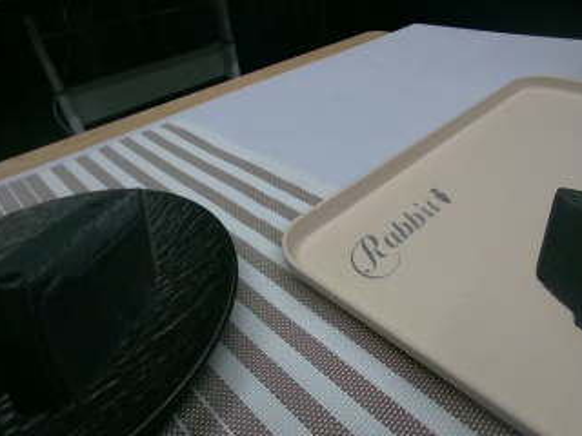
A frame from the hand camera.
Point (71, 342) and point (271, 222): distance? [meters] Round it.
Answer: 0.21 metres.
closer to camera: point (120, 222) or point (268, 84)?
Answer: Point (120, 222).
how far away is point (271, 222) from the camera in this shot
[meters] Round it.
Answer: 0.28 metres.
Range to point (388, 389)? [meters] Round it.
Answer: 0.17 metres.
i need the depth for point (71, 342)
[meters] Round it.
Answer: 0.06 metres.
Length of the straight line joining point (522, 346) and point (120, 222)? [meters] Round it.
Answer: 0.18 metres.
